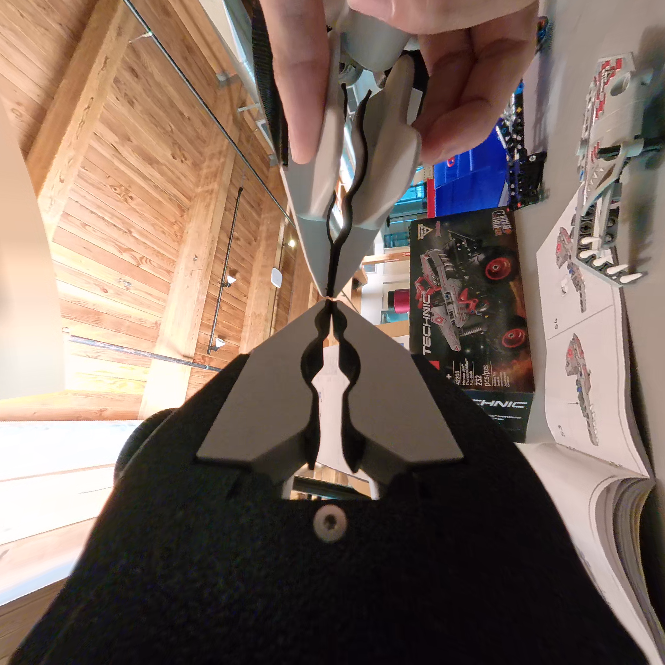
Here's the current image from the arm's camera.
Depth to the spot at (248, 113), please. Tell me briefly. The estimated depth of the spot at (248, 113) from the camera is 410.9 centimeters.
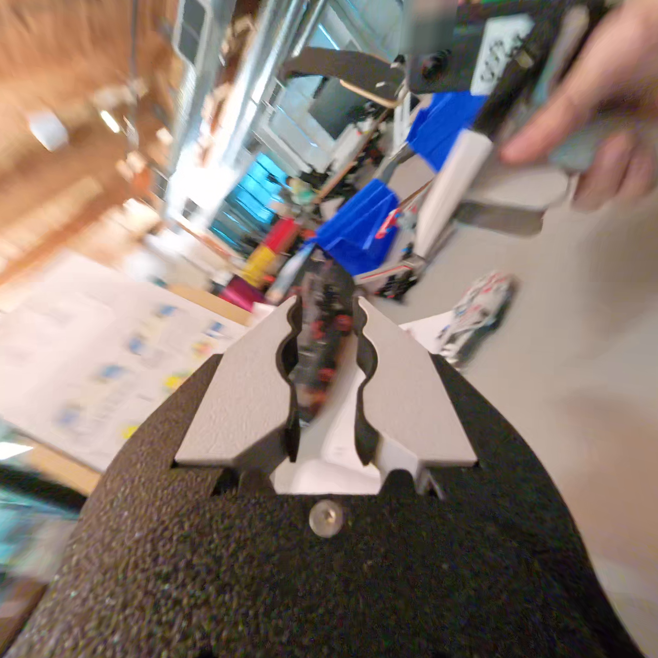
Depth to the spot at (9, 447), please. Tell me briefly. The estimated depth of the spot at (9, 447) from the camera is 47.0 centimeters.
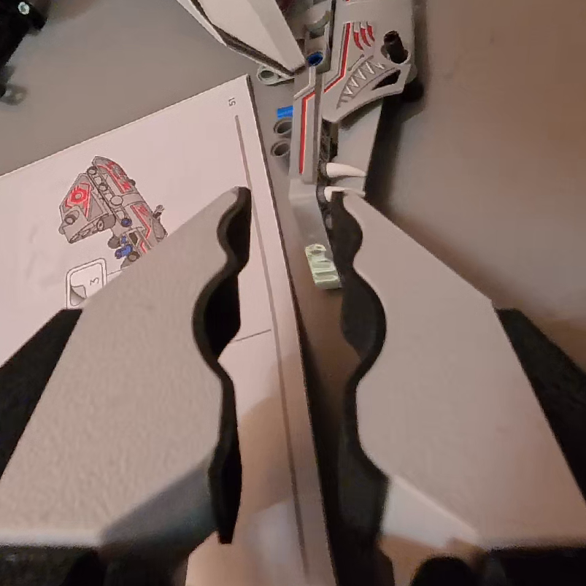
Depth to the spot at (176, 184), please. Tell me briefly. The estimated depth of the spot at (176, 184) from the camera is 20.3 centimeters.
